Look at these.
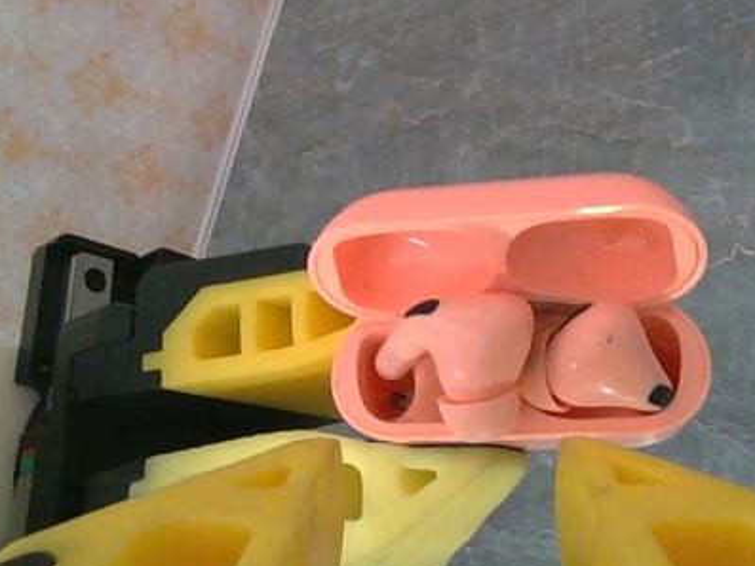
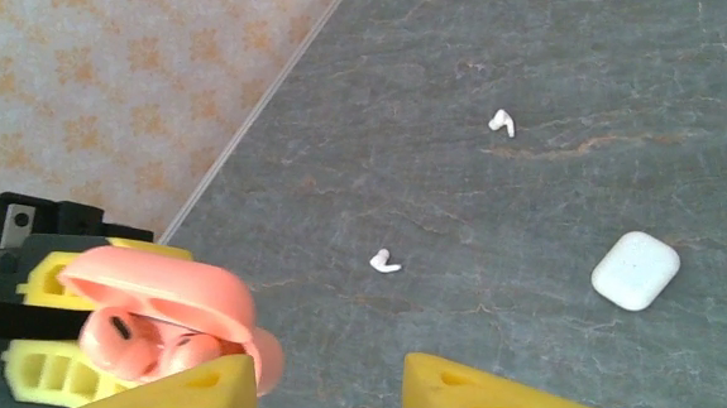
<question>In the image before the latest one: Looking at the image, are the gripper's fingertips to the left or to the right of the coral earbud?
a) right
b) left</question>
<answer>b</answer>
